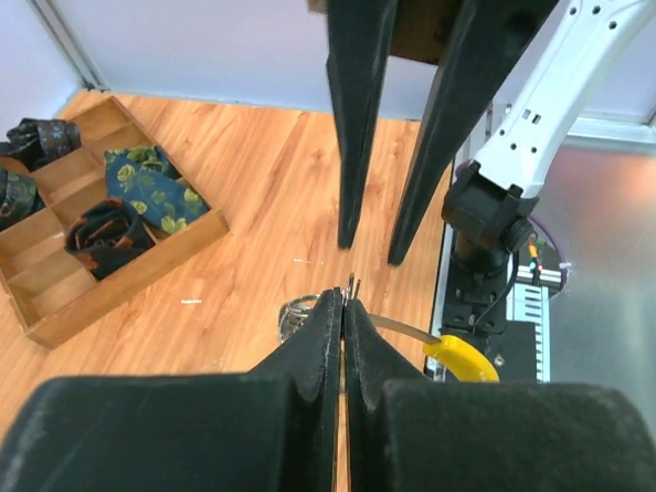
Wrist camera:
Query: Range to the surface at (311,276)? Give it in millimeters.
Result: 550
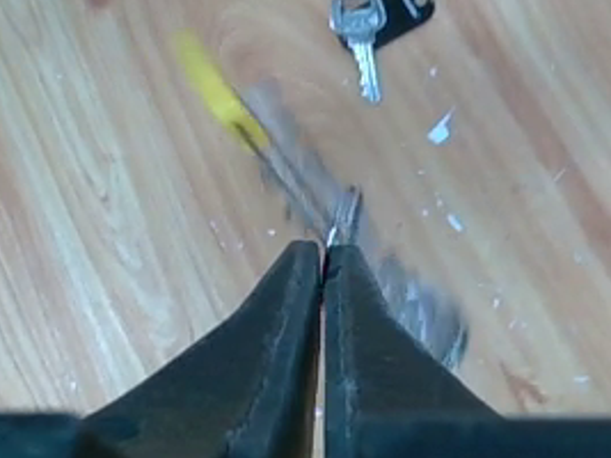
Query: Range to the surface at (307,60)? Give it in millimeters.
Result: 404
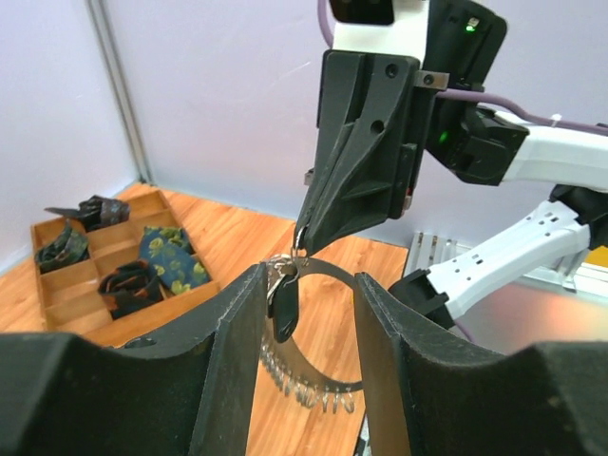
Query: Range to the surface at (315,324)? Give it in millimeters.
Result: 621
